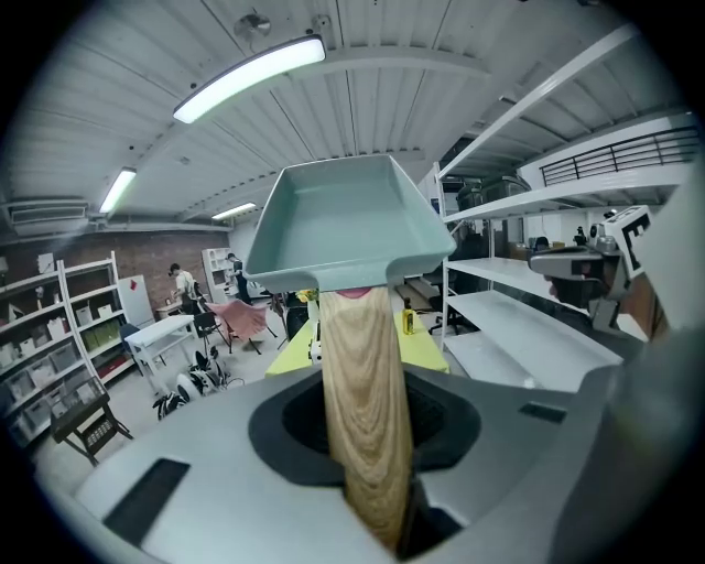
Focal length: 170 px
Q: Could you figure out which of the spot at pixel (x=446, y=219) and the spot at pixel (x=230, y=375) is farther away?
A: Looks like the spot at pixel (x=230, y=375).
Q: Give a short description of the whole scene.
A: A gripper holds a pale green, shallow, pan-like object by its wood-patterned handle in a large workshop-like room. White shelves stand on both sides, and a yellow-topped table is behind the held object. People, chairs and a white table can be seen in the background.
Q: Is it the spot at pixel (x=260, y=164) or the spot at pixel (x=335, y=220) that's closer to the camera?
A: The spot at pixel (x=335, y=220), it seems.
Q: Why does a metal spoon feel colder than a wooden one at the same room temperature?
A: Metal conducts heat away from your hand faster than wood does.
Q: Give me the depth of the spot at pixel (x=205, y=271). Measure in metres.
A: Around 3.65 metres.
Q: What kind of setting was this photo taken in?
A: An indoor workshop or storage room
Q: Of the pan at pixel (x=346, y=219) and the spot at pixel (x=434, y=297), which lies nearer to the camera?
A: Looks like the pan at pixel (x=346, y=219).
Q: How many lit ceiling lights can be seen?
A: Three lit ceiling lights can be seen.
